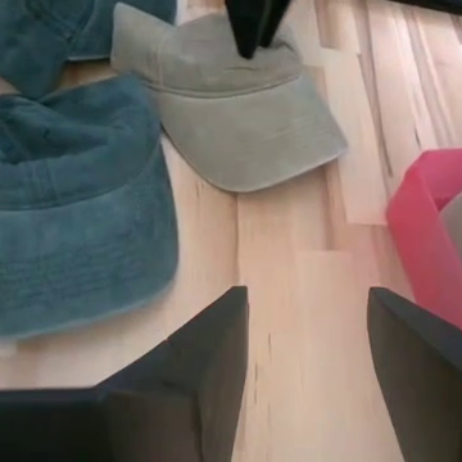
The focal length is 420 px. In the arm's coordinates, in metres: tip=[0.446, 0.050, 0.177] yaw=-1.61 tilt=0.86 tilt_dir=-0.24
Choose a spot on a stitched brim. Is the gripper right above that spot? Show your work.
Stitched brim: pixel (42, 270)
Where the gripper would land: (226, 390)
Error right in the picture ≈ -0.114 m
Error up in the picture ≈ 0.057 m
Picture right, in the arm's axes = (cos(yaw), sin(yaw)) = (cos(-1.61), sin(-1.61)) = (-0.039, -0.999)
Picture up, in the arm's axes = (-sin(yaw), cos(yaw)) = (0.999, -0.039)
Move = error right * picture right + error up * picture up = -0.114 * (-0.039, -0.999) + 0.057 * (0.999, -0.039) = (0.061, 0.112) m
New position = tip + move = (0.446, 0.050) + (0.061, 0.112) = (0.507, 0.162) m
Distance to move = sqrt(0.061^2 + 0.112^2) = 0.128 m
Lined up (within 0.02 m)? 0.128 >= 0.02, so no
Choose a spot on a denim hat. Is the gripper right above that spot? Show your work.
Denim hat: pixel (40, 181)
Where the gripper would land: (226, 390)
Error right in the picture ≈ -0.123 m
Error up in the picture ≈ 0.104 m
Picture right, in the arm's axes = (cos(yaw), sin(yaw)) = (cos(-1.61), sin(-1.61)) = (-0.039, -0.999)
Picture up, in the arm's axes = (-sin(yaw), cos(yaw)) = (0.999, -0.039)
Move = error right * picture right + error up * picture up = -0.123 * (-0.039, -0.999) + 0.104 * (0.999, -0.039) = (0.109, 0.119) m
New position = tip + move = (0.446, 0.050) + (0.109, 0.119) = (0.555, 0.169) m
Distance to move = sqrt(0.109^2 + 0.119^2) = 0.161 m
Lined up (within 0.02 m)? 0.161 >= 0.02, so no
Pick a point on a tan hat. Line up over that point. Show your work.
Tan hat: pixel (248, 122)
Where the gripper would land: (226, 390)
Error right in the picture ≈ 0.001 m
Error up in the picture ≈ 0.190 m
Picture right, in the arm's axes = (cos(yaw), sin(yaw)) = (cos(-1.61), sin(-1.61)) = (-0.039, -0.999)
Picture up, in the arm's axes = (-sin(yaw), cos(yaw)) = (0.999, -0.039)
Move = error right * picture right + error up * picture up = 0.001 * (-0.039, -0.999) + 0.190 * (0.999, -0.039) = (0.190, -0.008) m
New position = tip + move = (0.446, 0.050) + (0.190, -0.008) = (0.636, 0.042) m
Distance to move = sqrt(0.190^2 + (-0.008)^2) = 0.190 m
Already lined up (within 0.02 m)? 0.190 >= 0.02, so no
